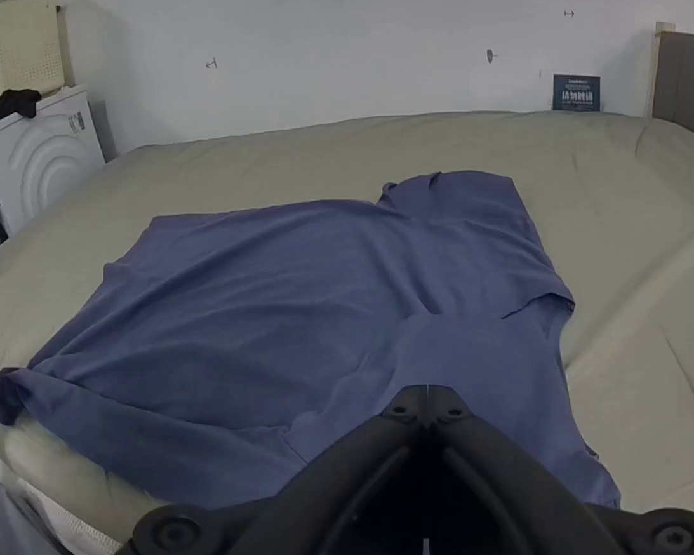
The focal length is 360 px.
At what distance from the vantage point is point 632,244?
349mm

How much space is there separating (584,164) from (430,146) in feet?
1.085

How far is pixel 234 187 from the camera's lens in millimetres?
713

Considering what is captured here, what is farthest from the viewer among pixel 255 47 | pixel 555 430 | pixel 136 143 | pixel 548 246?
pixel 136 143

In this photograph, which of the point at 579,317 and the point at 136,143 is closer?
the point at 579,317

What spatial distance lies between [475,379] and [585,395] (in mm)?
91

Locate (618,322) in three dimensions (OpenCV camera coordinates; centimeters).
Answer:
(25.2, 5.2, 27.4)

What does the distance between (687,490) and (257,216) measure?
61.6 centimetres

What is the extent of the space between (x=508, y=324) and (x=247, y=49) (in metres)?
1.221

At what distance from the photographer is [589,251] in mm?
362

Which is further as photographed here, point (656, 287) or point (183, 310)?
point (183, 310)

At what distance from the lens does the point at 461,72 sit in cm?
97.2

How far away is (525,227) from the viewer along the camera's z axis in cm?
40.5

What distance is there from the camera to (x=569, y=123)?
76.5 cm

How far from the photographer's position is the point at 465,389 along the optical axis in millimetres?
263

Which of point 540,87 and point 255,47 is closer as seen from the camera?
point 540,87

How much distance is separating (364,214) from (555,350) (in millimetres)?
324

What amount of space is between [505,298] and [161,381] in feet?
1.159

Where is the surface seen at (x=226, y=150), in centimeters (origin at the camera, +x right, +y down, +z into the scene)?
(-36.5, -35.4, 98.5)

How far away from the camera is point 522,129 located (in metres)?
0.762

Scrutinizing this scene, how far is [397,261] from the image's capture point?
41.9cm

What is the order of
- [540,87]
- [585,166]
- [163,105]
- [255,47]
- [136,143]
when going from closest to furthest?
1. [585,166]
2. [540,87]
3. [255,47]
4. [163,105]
5. [136,143]

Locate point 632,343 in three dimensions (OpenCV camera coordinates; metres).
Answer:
(0.252, 0.070, 0.253)
